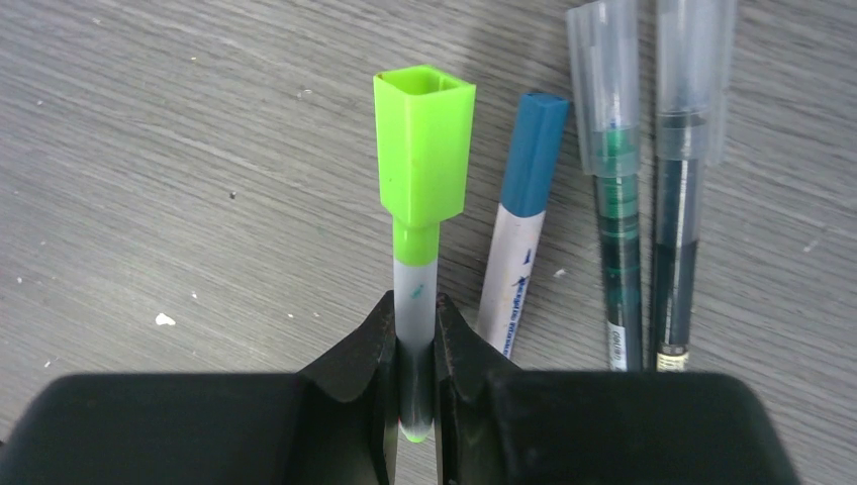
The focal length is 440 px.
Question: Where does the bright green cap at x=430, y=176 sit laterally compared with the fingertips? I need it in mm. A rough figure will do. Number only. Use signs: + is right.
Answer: 4

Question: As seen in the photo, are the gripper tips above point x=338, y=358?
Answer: yes

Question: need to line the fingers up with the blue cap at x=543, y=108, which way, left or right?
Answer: right

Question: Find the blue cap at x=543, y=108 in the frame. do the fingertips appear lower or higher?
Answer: lower

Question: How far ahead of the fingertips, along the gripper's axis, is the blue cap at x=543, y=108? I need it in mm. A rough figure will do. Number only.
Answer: 12

